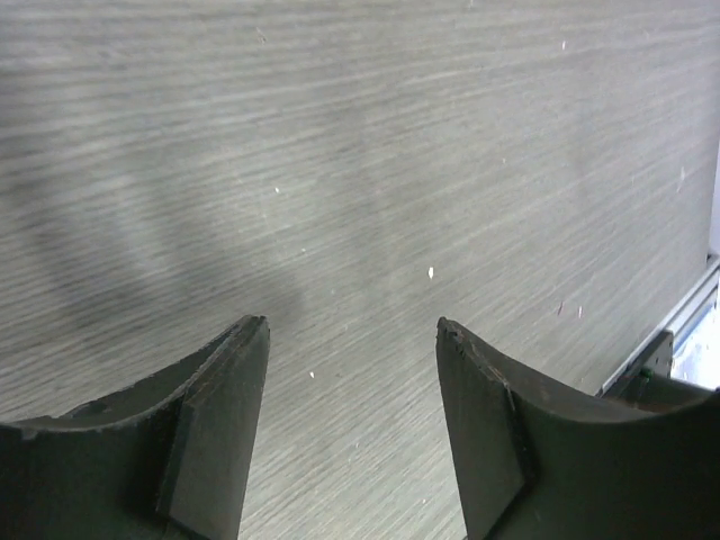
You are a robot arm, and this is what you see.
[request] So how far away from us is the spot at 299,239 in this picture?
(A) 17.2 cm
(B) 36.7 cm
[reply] (A) 17.2 cm
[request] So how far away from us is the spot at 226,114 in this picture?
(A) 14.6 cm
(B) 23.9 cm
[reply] (A) 14.6 cm
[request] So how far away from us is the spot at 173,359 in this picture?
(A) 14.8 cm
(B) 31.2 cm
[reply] (A) 14.8 cm
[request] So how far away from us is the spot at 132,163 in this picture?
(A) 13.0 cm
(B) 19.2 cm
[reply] (A) 13.0 cm
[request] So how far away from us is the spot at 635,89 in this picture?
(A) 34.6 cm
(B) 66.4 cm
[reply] (A) 34.6 cm
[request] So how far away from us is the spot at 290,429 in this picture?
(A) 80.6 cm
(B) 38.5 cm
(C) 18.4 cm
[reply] (C) 18.4 cm
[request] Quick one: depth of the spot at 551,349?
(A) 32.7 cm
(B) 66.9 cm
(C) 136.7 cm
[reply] (A) 32.7 cm
